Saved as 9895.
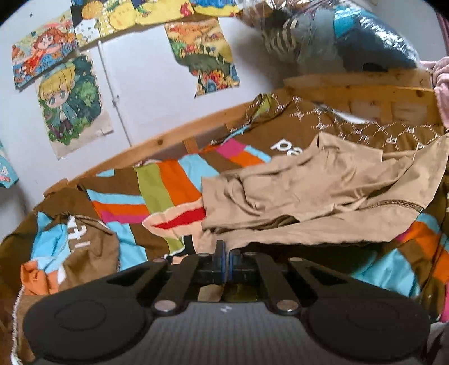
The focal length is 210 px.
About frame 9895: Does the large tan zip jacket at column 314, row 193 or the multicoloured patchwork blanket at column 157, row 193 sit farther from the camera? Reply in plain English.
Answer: As for the large tan zip jacket at column 314, row 193 and the multicoloured patchwork blanket at column 157, row 193, the farther away is the multicoloured patchwork blanket.
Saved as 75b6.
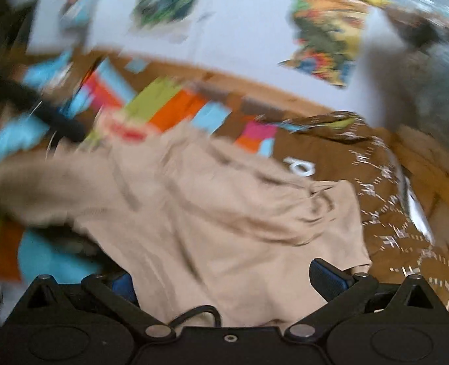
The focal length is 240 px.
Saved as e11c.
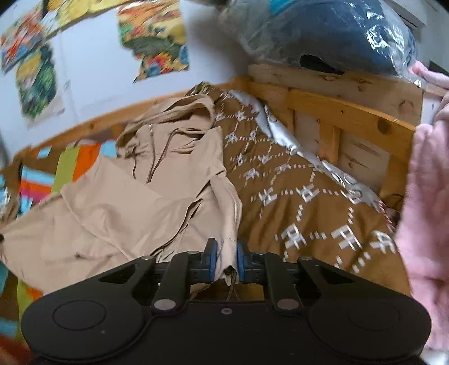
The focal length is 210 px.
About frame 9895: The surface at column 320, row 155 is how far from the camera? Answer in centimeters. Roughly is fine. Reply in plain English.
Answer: The camera is separated from the surface at column 320, row 155 by 51 cm.
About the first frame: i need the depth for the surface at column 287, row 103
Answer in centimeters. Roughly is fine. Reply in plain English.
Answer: The surface at column 287, row 103 sits 73 cm from the camera.
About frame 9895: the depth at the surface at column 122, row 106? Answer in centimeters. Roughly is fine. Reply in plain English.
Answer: Measured from the camera, the surface at column 122, row 106 is 67 cm away.
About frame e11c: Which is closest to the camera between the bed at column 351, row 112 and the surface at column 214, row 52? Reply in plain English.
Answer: Between the bed at column 351, row 112 and the surface at column 214, row 52, the one that comes first in depth is the bed at column 351, row 112.
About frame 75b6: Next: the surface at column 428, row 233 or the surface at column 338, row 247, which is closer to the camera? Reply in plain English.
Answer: Weighing the surface at column 428, row 233 against the surface at column 338, row 247 for camera distance, the nearer is the surface at column 338, row 247.
